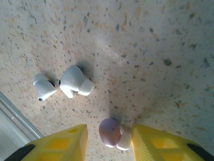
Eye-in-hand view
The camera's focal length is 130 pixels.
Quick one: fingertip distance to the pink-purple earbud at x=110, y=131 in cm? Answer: Roughly 0.3 centimetres.
